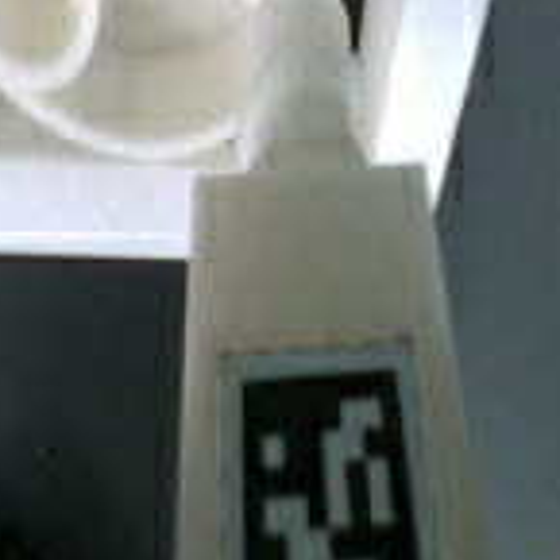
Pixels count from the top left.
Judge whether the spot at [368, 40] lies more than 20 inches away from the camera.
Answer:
no
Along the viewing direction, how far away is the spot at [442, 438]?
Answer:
Looks like 7.3 centimetres.
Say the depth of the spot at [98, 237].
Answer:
17.2 centimetres, roughly.
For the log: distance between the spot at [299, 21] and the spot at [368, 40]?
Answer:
7.3 centimetres or so.
